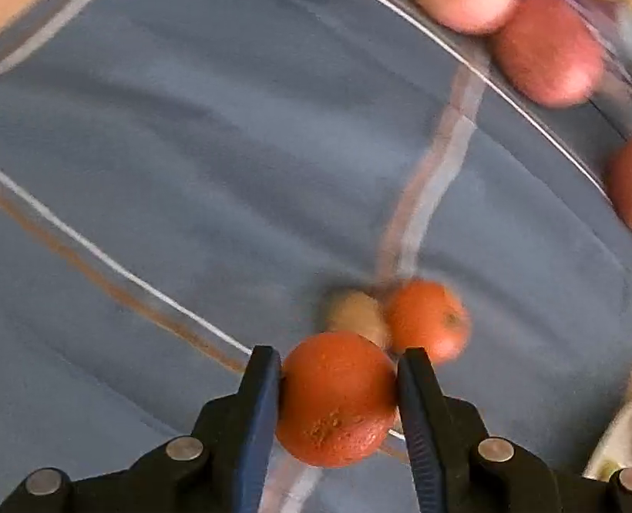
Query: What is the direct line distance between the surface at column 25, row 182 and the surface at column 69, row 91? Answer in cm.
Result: 4.3 centimeters.
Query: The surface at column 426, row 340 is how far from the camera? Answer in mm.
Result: 183 millimeters.
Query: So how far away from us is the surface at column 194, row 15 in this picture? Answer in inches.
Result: 8.0 inches.
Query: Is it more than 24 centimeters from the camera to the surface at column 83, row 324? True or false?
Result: False.
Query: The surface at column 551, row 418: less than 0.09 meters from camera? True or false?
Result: False.
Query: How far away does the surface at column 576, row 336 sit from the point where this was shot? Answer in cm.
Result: 24.7 centimeters.
